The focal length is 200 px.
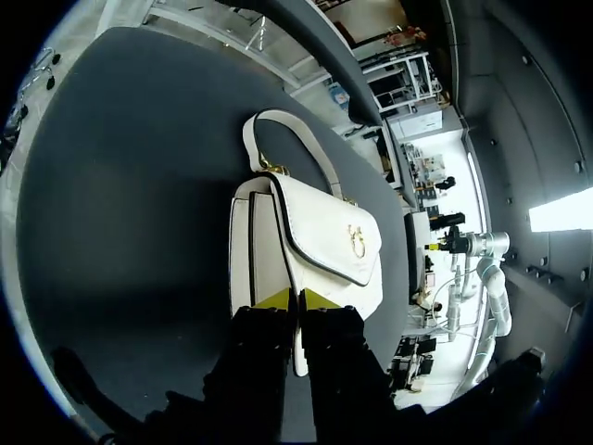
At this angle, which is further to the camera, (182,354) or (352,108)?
(352,108)

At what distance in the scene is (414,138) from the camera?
424.8cm

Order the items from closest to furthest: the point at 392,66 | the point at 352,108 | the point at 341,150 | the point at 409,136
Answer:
the point at 341,150 → the point at 352,108 → the point at 392,66 → the point at 409,136

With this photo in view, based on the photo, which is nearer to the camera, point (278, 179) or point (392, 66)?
point (278, 179)

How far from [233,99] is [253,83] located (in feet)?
0.17

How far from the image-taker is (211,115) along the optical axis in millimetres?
144

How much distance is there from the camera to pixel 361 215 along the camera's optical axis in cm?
18.8

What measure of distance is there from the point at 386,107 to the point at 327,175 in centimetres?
405.4

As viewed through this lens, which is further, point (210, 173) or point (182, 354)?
point (210, 173)

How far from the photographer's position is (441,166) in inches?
169.12

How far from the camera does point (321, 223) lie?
0.13m

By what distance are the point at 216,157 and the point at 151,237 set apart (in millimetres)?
82

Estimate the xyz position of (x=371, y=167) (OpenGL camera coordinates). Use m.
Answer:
(0.221, 0.157, -0.535)

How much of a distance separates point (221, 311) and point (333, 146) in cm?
31.2

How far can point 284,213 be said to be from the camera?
4.39 inches

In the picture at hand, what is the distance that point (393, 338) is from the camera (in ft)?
1.75

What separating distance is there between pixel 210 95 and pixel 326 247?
0.17 meters

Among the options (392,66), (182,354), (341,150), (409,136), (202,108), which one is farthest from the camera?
(409,136)

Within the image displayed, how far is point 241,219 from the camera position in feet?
0.45

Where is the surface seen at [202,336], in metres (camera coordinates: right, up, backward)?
(-0.066, -0.082, -0.109)

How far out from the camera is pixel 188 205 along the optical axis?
0.12m

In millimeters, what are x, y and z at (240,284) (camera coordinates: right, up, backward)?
(-39, -44, -128)

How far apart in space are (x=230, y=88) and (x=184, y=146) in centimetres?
9.4
